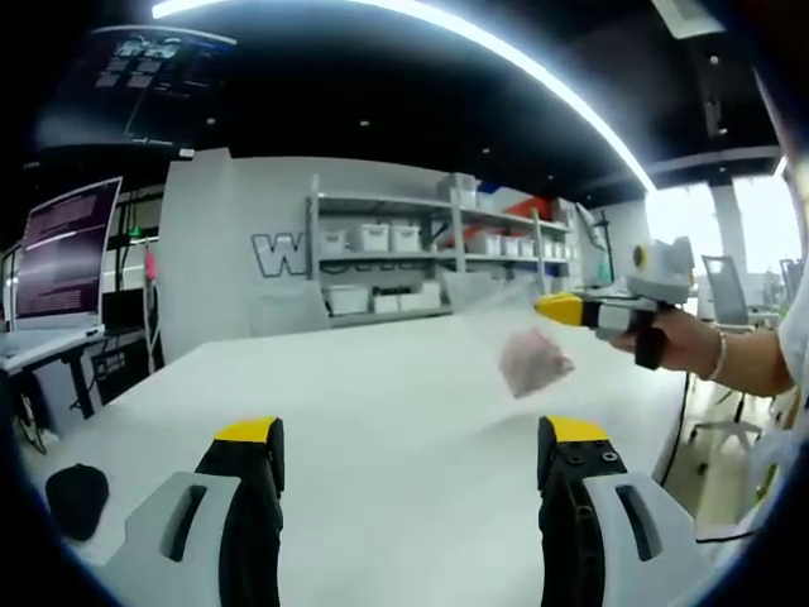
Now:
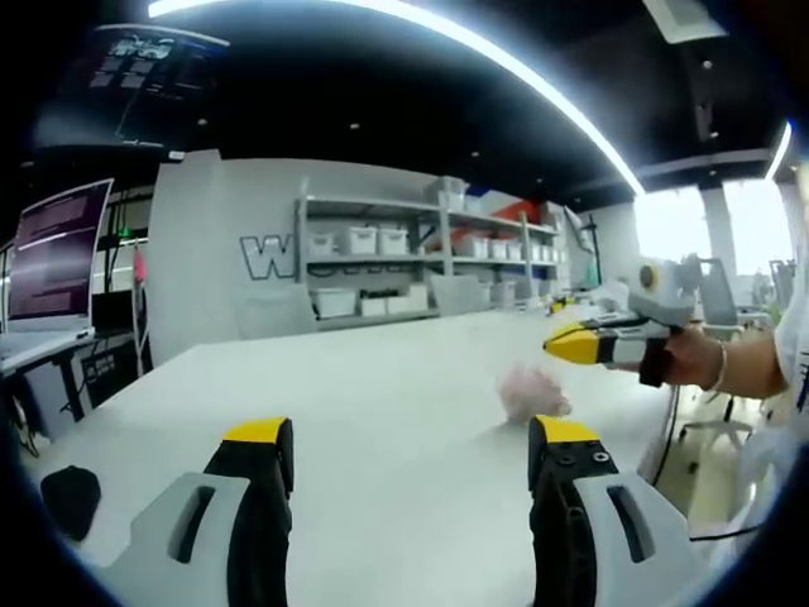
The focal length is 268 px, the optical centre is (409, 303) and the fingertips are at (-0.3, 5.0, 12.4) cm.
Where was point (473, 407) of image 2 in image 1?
[479, 405]
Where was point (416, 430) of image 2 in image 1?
[426, 427]
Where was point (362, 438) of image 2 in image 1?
[372, 435]
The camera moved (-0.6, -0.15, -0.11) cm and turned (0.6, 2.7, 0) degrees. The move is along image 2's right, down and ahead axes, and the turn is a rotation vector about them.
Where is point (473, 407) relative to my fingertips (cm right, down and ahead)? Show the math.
Same point in image 1: (479, 405)
Lens distortion: small
With the camera's turn undone = (479, 405) rotated by (-0.6, -2.7, 0) degrees = (466, 407)
Shift in x = 466 - 473 = -7 px, too small to triangulate
Estimated depth ≈ 31.5 cm
Right of the camera ≈ 8.2 cm
Down from the camera ≈ 13.3 cm
From the fingertips = (right, down, depth) - fingertips = (8.2, 13.3, 31.5) - (-0.3, 5.0, 12.4) = (8.5, 8.3, 19.1) cm
Between the fingers? no
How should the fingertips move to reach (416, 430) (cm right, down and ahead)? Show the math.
Same point in image 1: (426, 427)
Lens distortion: small
With the camera's turn undone = (426, 427) rotated by (-0.6, -2.7, 0) degrees = (413, 430)
Shift in x = 413 - 416 = -3 px, too small to triangulate
Estimated depth ≈ 27.1 cm
Right of the camera ≈ 0.8 cm
Down from the camera ≈ 14.0 cm
From the fingertips = (right, down, depth) - fingertips = (0.8, 14.0, 27.1) - (-0.3, 5.0, 12.4) = (1.1, 9.0, 14.7) cm
Between the fingers? no
